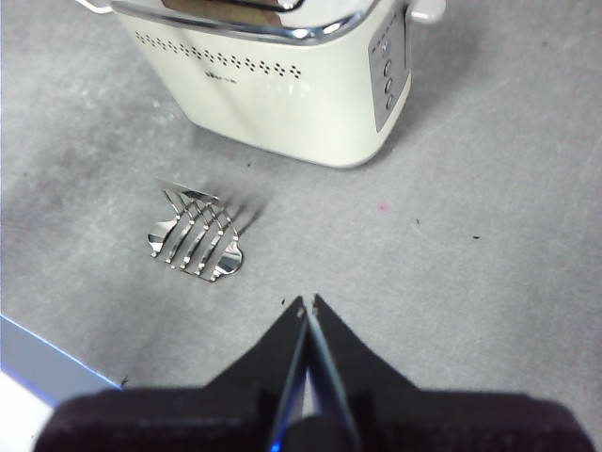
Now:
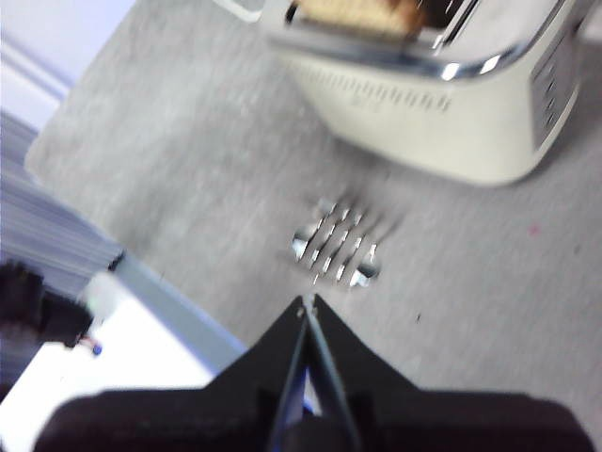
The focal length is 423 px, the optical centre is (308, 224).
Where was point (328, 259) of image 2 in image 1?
[189, 253]
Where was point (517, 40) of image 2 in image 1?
[356, 7]
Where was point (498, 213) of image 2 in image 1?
[351, 195]
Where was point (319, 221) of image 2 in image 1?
[177, 214]
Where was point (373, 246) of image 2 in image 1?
[236, 235]
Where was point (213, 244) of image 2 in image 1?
[49, 249]
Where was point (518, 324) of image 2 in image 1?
[374, 294]
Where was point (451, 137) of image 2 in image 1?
[304, 115]
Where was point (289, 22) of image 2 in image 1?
out of view
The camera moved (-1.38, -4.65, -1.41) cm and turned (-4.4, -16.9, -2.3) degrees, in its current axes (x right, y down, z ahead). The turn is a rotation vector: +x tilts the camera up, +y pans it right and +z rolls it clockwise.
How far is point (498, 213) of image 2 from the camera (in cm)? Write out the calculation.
Same point in image 1: (351, 195)
Lens distortion: small
Corrected for the turn = (351, 195) rotated by (4.4, 16.9, 2.3) degrees = (488, 163)
Shift in y = 163 - 213 = -50 px
Pixels from centre = 163 - 224 = -61 px
Depth = (focal length * move down - pixels from centre * move ahead) / shift = (423 * (-4.65) - (-61) * (-1.41)) / (-50) = (-1966.95 - 86.01) / (-50) = -2052.96 / (-50) = 41.1 cm
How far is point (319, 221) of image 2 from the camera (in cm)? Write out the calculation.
Same point in image 1: (177, 214)
Lens distortion: small
Corrected for the turn = (177, 214) rotated by (4.4, 16.9, 2.3) degrees = (307, 180)
Shift in y = 180 - 221 = -41 px
Pixels from centre = 180 - 224 = -44 px
Depth = (focal length * move down - pixels from centre * move ahead) / shift = (423 * (-4.65) - (-44) * (-1.41)) / (-41) = (-1966.95 - 62.04) / (-41) = -2028.99 / (-41) = 49.5 cm
